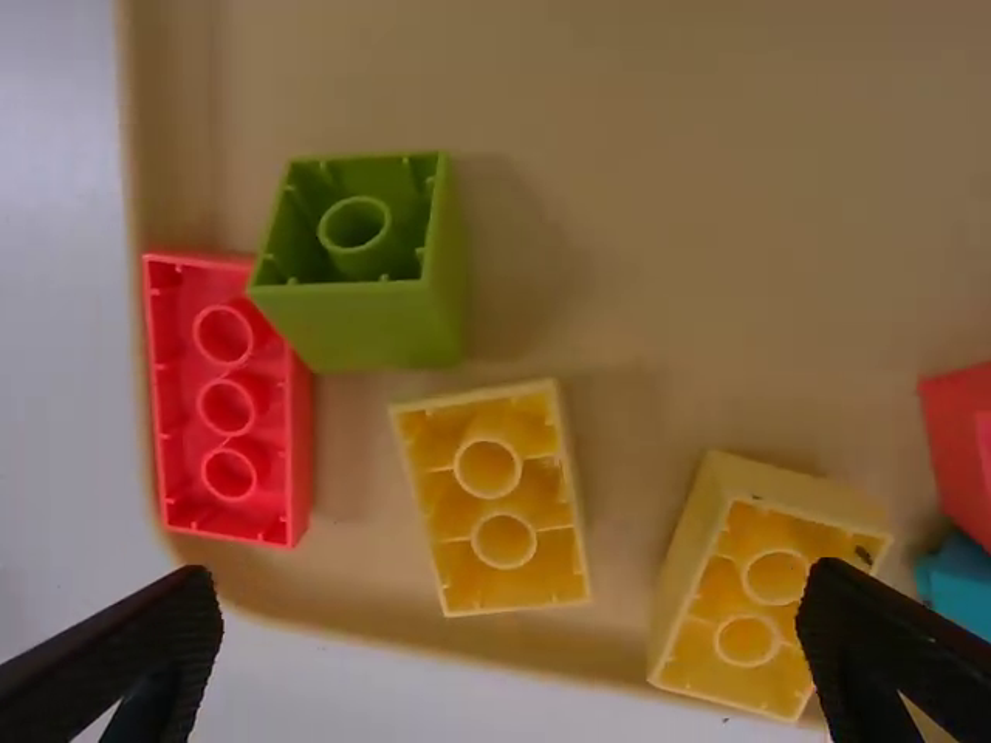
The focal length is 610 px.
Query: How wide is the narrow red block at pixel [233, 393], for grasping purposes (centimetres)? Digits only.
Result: 3.5
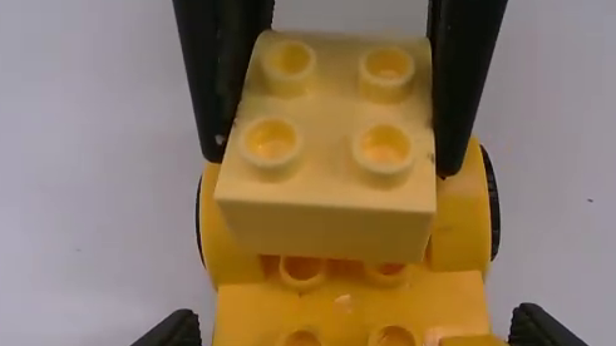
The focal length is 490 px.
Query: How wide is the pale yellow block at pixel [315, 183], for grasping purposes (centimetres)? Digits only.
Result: 3.1
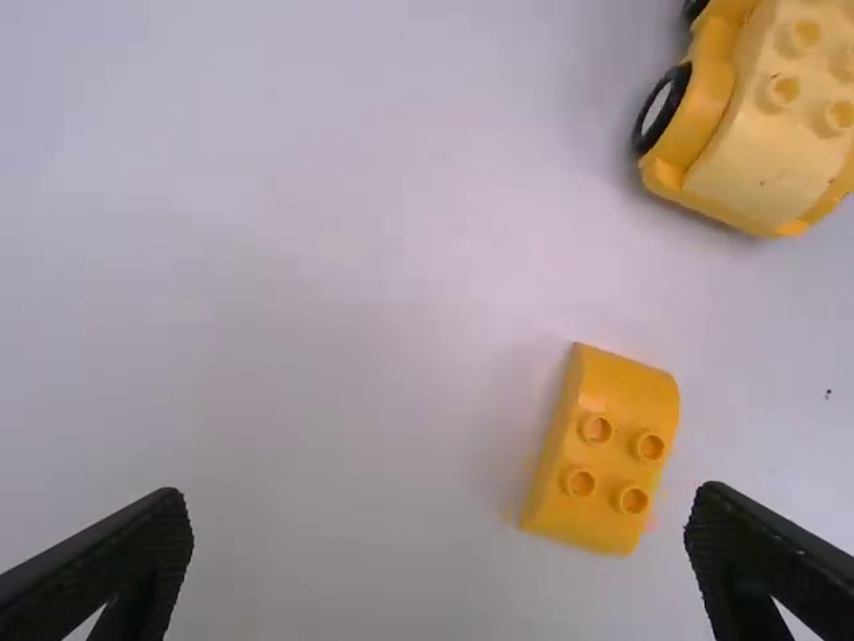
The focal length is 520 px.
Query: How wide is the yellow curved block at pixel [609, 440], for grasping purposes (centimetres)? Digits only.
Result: 3.4
